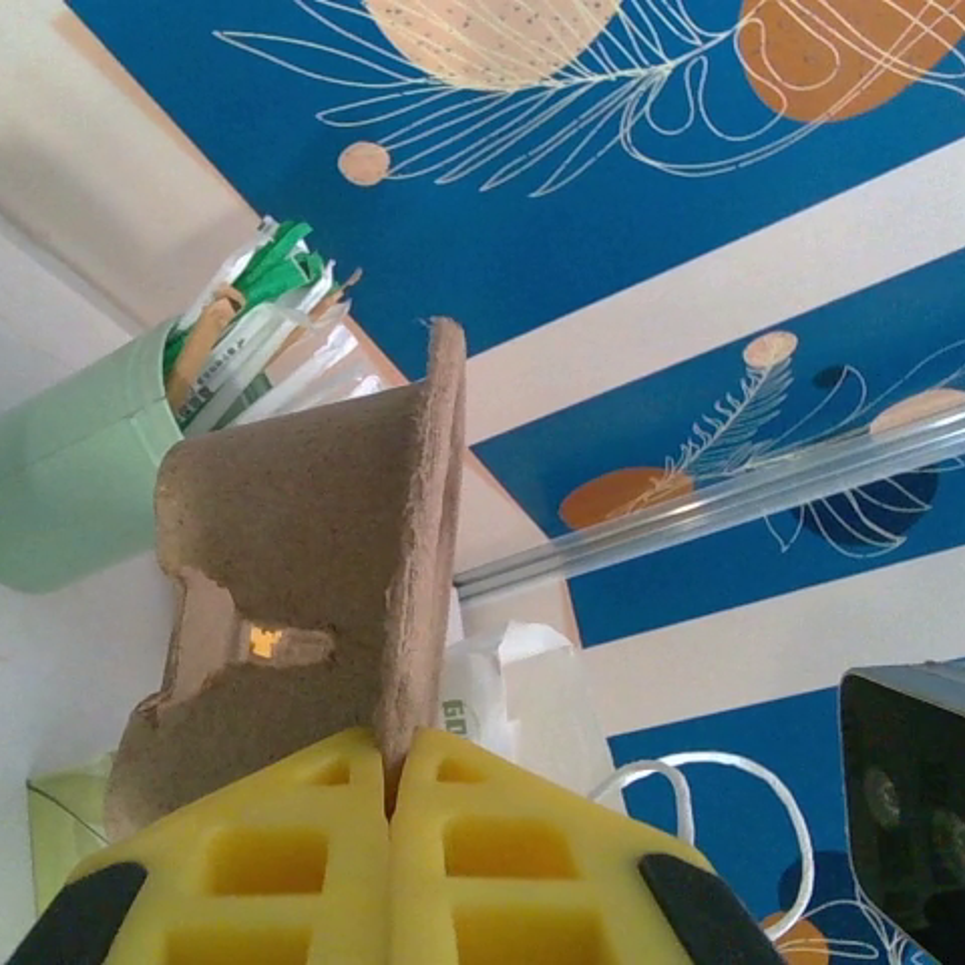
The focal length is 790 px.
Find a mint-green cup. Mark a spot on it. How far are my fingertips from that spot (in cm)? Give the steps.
Where the fingertips would meet: at (392, 775), depth: about 9.4 cm
Mint-green cup: at (49, 483), depth: about 38.6 cm
Forward = object depth - fingertip depth = 38.6 - 9.4 = 29.2 cm
Right of the fingertips: about -16.3 cm
Down from the fingertips: about -3.4 cm
Total distance = sqrt(forward^2 + right^2 + down^2) = sqrt(29.2^2 + (-16.3)^2 + (-3.4)^2) = 33.6 cm
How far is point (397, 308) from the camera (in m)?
0.67
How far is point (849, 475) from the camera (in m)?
0.90
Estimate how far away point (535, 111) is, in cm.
53.3
